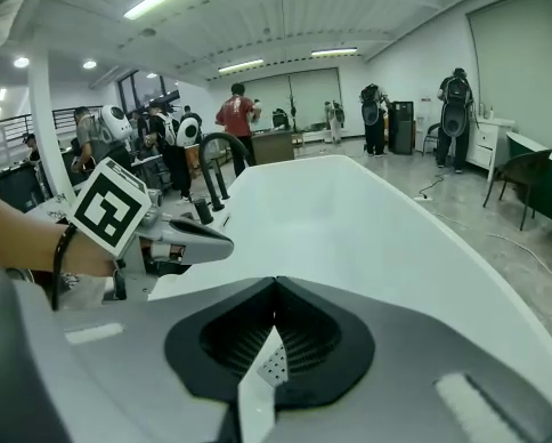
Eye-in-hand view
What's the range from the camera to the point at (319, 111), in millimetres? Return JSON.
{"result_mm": 4345}
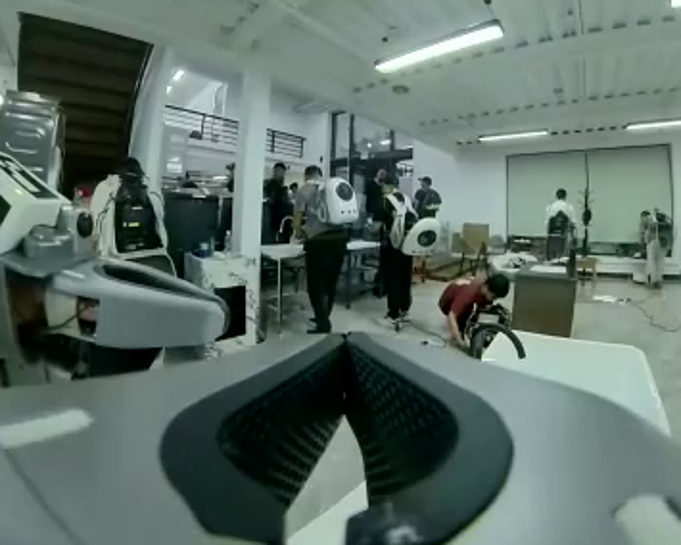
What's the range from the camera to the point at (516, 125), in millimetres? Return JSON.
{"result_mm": 3727}
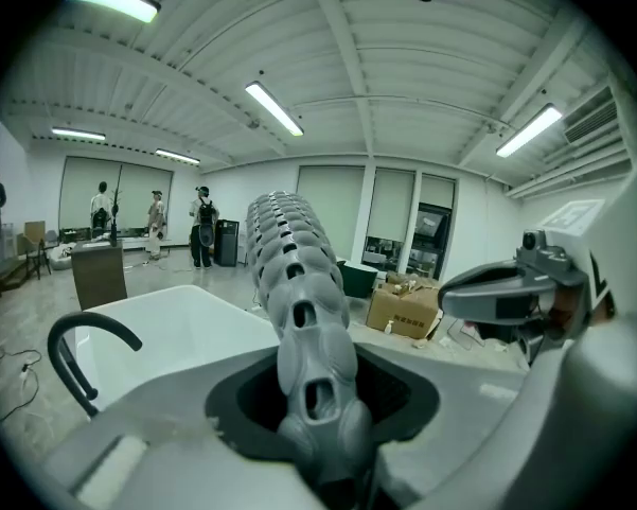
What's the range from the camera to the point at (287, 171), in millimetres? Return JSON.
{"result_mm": 3506}
